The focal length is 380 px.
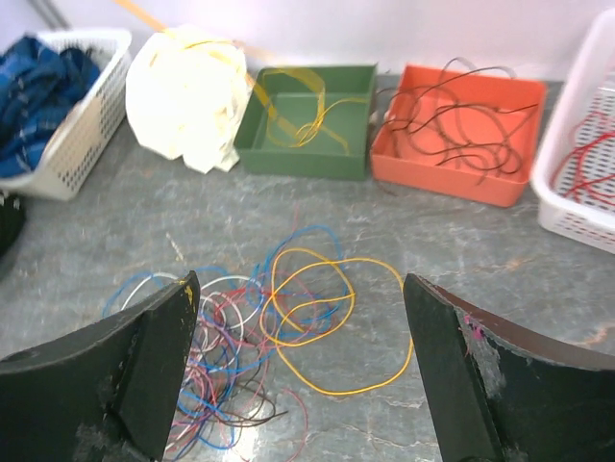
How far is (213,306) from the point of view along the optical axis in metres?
0.501

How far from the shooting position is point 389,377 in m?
0.425

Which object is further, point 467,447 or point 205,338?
point 205,338

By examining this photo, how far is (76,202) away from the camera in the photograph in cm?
63.6

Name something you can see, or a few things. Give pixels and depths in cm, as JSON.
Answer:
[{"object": "orange box", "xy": [442, 186], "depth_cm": 50.8}, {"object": "green box", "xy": [307, 162], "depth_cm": 54.1}]

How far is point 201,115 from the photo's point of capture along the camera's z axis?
0.594 meters

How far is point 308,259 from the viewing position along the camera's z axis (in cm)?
51.3

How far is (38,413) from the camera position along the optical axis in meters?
0.060

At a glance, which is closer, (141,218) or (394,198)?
(394,198)

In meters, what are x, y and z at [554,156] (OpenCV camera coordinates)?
(0.299, -0.090, 0.446)

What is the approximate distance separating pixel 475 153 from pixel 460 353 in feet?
1.699

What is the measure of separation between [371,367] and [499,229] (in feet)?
0.801

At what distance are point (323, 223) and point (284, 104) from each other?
255 mm

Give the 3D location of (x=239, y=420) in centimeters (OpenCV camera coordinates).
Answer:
(-7.6, 21.6, 42.9)

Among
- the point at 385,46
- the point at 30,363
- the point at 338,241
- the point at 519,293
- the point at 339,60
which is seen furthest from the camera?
the point at 339,60

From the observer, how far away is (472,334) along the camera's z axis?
0.090 metres

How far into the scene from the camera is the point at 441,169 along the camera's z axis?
47.9cm

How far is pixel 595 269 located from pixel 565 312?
7.0 centimetres
